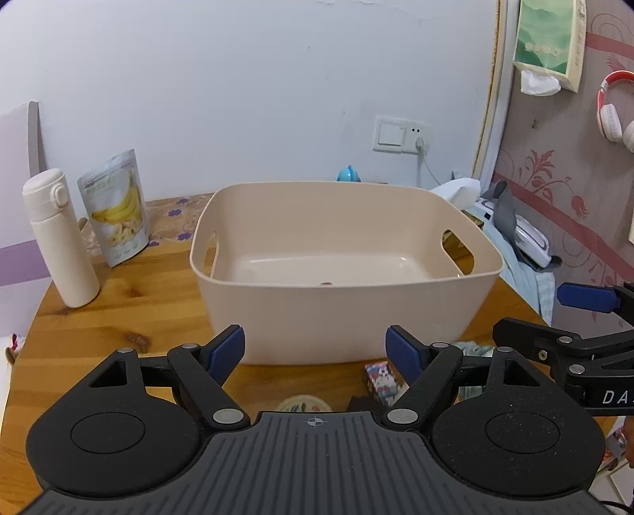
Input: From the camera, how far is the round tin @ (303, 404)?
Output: Around 22.8 cm.
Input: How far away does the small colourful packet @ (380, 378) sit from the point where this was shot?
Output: Around 24.9 cm.
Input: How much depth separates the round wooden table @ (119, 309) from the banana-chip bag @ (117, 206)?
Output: Around 4.9 cm.
